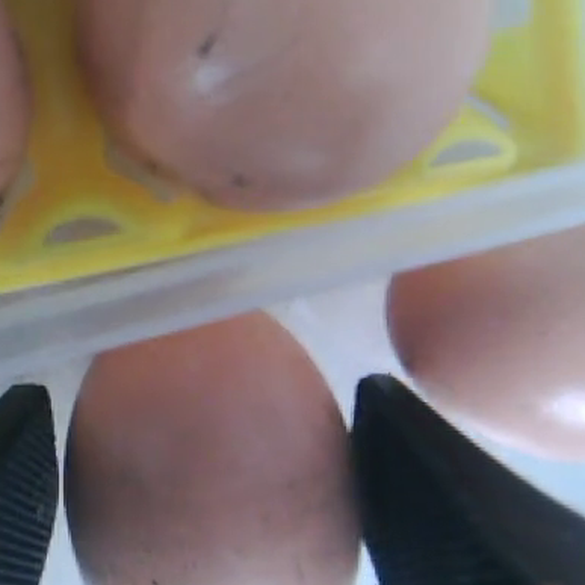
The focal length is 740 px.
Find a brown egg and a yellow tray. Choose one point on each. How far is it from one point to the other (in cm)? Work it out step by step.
Brown egg: pixel (213, 498), depth ~ 9.3 cm
Yellow tray: pixel (79, 219), depth ~ 8.9 cm
Gap in the image plane ~ 3.8 cm
Depth gap = 9.3 - 8.9 = 0.4 cm
Total distance = sqrt(gap in the image plane**2 + depth gap**2) = sqrt(3.8**2 + 0.4**2) = 3.8 cm
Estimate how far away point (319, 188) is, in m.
0.07
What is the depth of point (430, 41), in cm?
7.0
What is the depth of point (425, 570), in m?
0.09
